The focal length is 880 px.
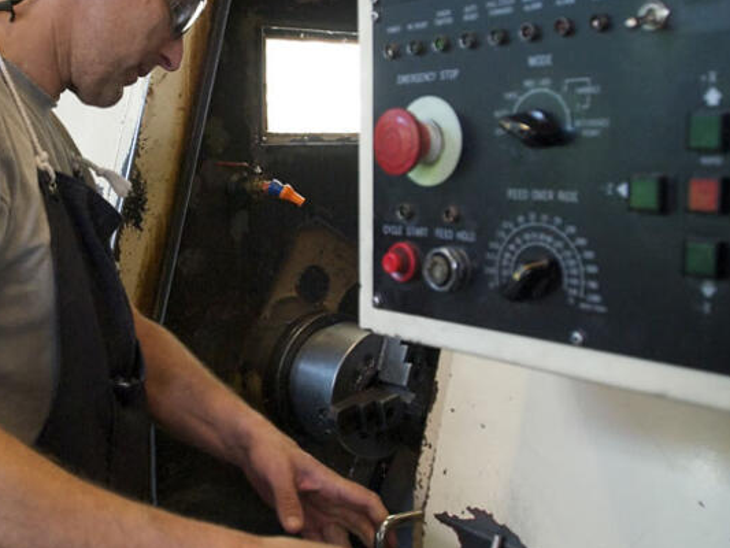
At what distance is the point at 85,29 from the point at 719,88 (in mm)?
724

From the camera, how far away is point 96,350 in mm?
870

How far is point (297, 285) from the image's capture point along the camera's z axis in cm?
159

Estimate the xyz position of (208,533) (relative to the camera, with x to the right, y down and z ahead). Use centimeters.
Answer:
(-11, 18, 62)

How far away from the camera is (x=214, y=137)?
140cm

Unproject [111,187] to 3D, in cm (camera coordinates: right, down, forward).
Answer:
(-37, -13, 127)

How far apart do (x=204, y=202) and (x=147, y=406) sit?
432 mm

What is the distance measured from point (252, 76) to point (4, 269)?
73 cm

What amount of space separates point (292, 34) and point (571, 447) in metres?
0.98

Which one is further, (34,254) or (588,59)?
(34,254)

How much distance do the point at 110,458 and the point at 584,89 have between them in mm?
632

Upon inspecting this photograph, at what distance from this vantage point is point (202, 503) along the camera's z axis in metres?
1.54

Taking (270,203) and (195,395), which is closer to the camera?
(195,395)

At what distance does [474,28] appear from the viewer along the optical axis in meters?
0.62

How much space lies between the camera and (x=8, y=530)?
599mm

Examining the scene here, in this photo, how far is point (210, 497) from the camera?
155 centimetres

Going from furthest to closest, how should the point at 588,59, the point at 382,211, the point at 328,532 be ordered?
the point at 328,532
the point at 382,211
the point at 588,59

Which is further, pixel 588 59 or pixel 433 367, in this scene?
pixel 433 367

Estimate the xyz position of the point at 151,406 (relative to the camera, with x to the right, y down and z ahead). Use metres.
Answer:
(-0.27, 0.17, 1.13)

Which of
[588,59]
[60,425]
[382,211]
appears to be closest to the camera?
[588,59]

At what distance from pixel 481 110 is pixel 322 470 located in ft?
1.73

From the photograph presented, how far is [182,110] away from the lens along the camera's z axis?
1.35m

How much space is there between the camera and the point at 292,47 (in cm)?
149
